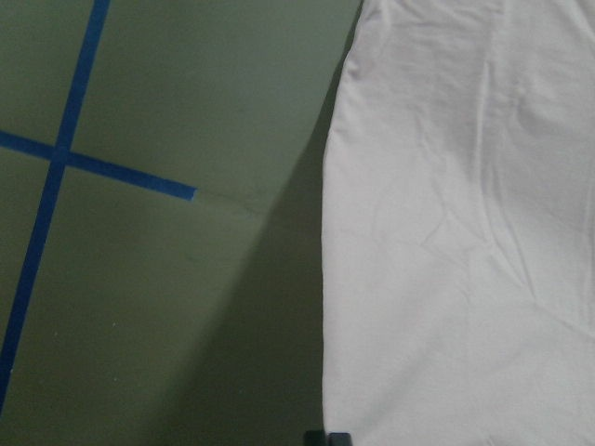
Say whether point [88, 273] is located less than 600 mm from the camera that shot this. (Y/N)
Y.
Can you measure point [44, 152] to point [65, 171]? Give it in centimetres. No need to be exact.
2 cm.
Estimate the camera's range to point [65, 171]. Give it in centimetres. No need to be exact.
29 cm.
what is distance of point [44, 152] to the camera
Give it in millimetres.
287 mm.
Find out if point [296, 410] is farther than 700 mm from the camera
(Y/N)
N.
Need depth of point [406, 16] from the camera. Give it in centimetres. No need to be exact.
30 cm.
